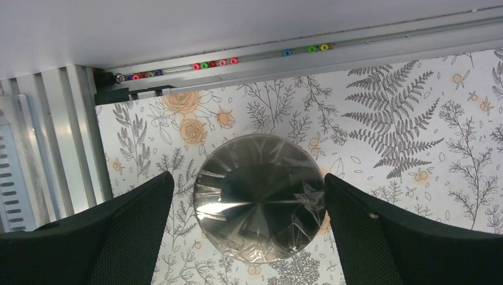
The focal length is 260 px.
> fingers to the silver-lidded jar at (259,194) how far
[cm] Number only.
2.3
